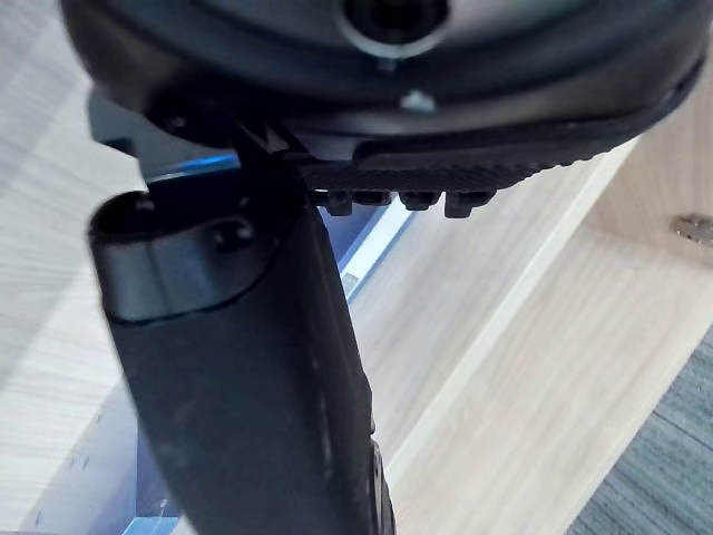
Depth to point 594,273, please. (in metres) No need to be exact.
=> Point 594,273 sits about 0.54 metres away.
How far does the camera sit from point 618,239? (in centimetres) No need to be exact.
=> 50 centimetres from the camera.
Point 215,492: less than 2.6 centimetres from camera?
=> no
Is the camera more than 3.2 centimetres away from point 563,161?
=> yes
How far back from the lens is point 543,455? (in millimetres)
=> Point 543,455 sits about 506 millimetres away.
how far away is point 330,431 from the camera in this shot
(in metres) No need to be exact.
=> Close to 0.06 metres.
